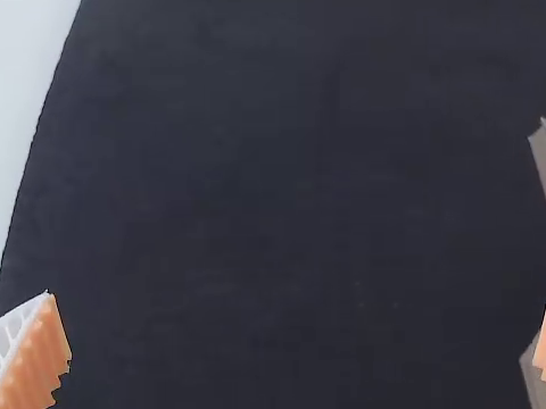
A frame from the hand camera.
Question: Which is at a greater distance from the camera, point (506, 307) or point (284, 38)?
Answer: point (284, 38)

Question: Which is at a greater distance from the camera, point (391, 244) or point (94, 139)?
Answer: point (94, 139)

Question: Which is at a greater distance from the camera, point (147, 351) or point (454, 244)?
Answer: point (454, 244)

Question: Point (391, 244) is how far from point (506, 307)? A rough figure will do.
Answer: 11 centimeters

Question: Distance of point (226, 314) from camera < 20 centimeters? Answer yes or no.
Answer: no

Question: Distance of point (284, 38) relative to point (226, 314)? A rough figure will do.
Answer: 36 centimeters

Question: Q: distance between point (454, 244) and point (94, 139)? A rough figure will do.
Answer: 34 centimeters

